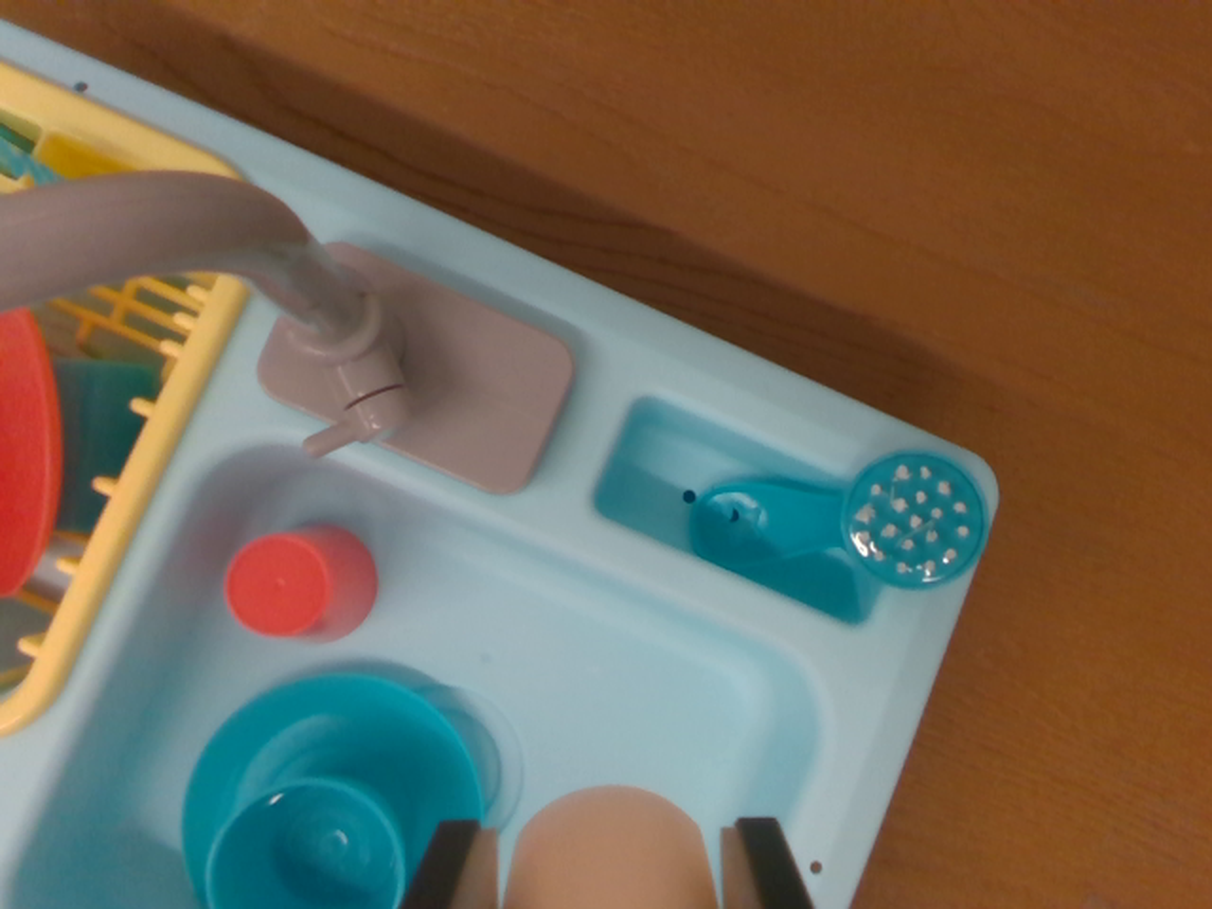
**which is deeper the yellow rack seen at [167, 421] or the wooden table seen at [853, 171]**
wooden table

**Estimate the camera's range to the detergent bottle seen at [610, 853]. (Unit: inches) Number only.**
5.9

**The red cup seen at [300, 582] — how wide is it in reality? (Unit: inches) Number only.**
1.2

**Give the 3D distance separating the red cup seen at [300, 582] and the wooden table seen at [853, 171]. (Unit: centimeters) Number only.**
26.8

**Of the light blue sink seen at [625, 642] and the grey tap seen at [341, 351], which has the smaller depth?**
grey tap

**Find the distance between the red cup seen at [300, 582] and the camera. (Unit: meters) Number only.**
0.348

